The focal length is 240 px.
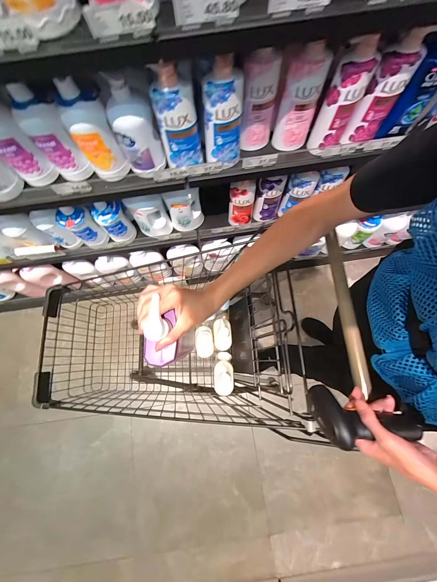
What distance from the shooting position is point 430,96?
0.553 metres

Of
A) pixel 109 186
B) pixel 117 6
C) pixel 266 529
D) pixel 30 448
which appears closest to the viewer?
pixel 117 6

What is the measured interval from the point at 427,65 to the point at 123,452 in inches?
68.11

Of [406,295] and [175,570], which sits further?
[175,570]

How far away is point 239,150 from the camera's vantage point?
0.642m

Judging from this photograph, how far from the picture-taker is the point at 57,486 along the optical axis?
3.830 feet

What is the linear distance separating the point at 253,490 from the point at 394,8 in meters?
1.575

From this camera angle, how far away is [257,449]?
1.164m

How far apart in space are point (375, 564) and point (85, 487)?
1.361 m

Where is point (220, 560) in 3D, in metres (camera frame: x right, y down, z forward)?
(0.008, 1.257, 1.107)

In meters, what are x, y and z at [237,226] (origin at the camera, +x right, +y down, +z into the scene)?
(0.074, -0.257, 0.942)

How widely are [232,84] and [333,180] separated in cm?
48.9

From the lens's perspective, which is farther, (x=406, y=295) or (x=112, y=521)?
(x=112, y=521)

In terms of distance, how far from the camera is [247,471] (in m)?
1.133

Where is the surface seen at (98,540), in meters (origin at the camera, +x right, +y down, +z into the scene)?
(-0.568, 1.180, 1.121)

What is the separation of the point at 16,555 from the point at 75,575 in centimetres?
29.6

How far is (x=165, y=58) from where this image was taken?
1.300 ft

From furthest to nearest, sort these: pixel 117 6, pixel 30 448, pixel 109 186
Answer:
pixel 30 448 → pixel 109 186 → pixel 117 6

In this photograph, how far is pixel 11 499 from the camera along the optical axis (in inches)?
45.38

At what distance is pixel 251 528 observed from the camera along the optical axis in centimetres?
107.8

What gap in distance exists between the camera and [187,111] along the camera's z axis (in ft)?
1.604

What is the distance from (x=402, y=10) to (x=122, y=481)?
1786 millimetres

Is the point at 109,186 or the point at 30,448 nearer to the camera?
the point at 109,186
